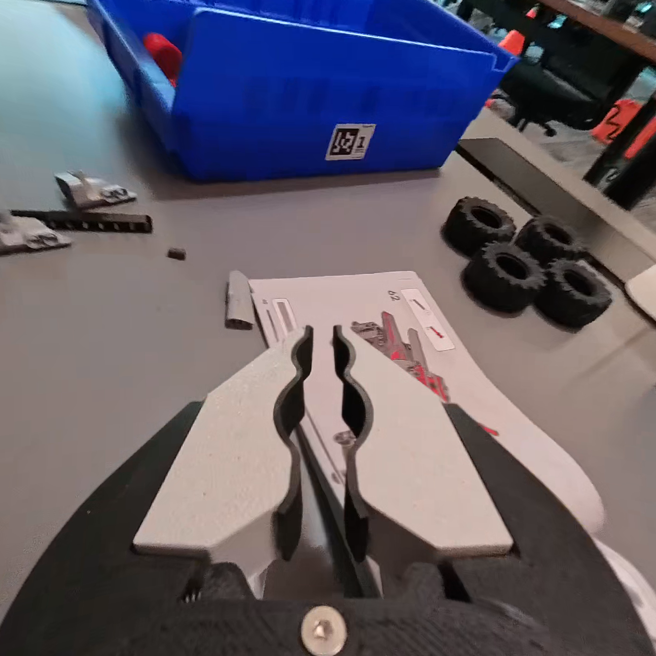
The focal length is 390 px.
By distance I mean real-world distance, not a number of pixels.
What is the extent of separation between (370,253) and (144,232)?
154 millimetres

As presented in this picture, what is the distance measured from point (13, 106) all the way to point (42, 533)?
1.006ft

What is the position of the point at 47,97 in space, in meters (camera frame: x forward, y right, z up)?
(0.310, -0.216, 0.174)

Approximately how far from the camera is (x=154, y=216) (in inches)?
10.08

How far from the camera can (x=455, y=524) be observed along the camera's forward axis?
0.06m

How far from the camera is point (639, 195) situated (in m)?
0.68

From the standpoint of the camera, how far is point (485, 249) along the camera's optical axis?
0.29 meters

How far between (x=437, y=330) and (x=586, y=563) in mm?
204

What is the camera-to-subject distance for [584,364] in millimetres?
281

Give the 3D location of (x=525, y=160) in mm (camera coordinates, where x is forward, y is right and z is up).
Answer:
(512, 248, 207)

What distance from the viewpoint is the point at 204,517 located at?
0.06 m

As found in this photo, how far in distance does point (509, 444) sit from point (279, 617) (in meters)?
0.18

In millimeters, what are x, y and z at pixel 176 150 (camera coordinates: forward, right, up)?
(263, -100, 114)

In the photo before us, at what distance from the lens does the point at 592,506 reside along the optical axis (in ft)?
0.59

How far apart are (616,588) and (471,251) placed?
299mm

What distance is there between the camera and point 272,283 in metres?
0.24

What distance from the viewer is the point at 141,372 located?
0.18 meters
